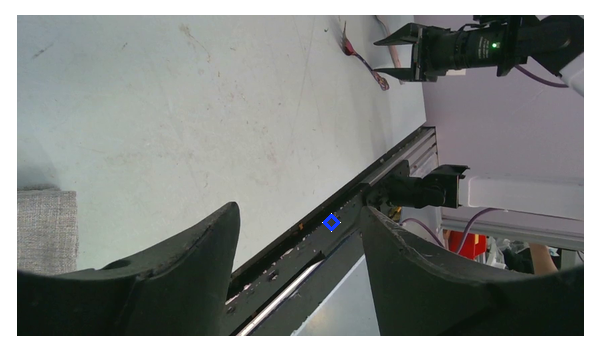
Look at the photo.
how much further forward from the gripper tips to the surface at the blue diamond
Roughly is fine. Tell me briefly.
Roughly 16 centimeters ahead of the tips.

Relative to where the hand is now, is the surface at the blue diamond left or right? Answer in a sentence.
I'm going with right.

